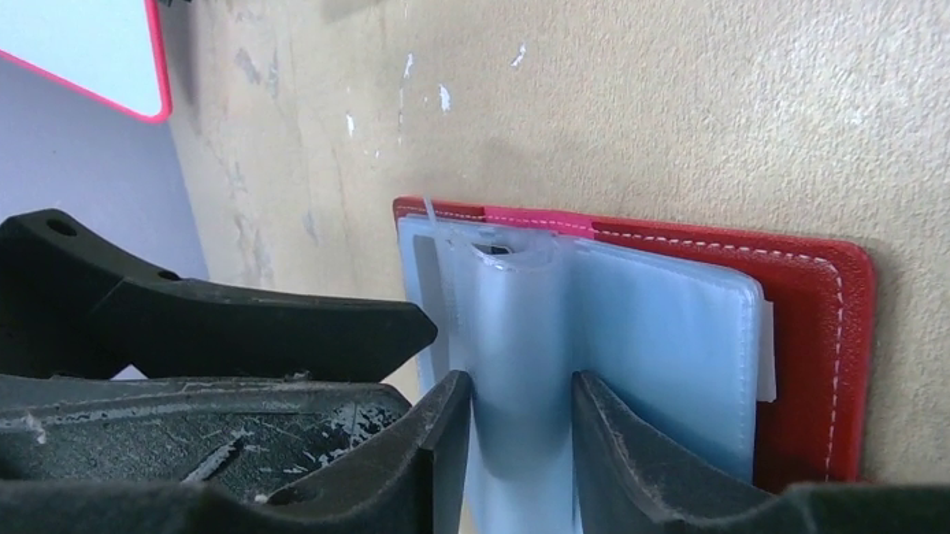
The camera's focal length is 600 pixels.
Measured at the fingertips, my distance to the whiteboard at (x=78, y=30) is 41.1 centimeters.
